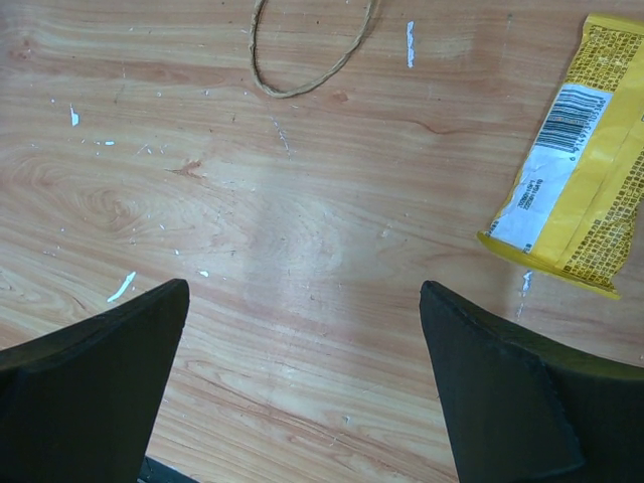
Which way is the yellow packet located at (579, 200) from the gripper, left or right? Right
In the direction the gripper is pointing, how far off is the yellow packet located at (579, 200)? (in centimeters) 4.1 cm
